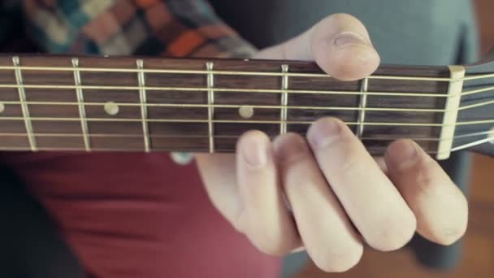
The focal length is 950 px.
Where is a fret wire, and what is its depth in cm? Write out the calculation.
Location: (23, 102)
Endpoints: (15, 56), (33, 150)
Span in the image = √((33 - 15)² + (150 - 56)²) = 96 px
Actual span ≈ 5.1 cm
Distance = focal length · actual span / span in the image = 950 · 5.1 / 96 = 50.5 cm
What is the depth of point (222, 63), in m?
0.48
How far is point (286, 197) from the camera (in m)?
0.51
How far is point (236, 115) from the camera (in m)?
0.50
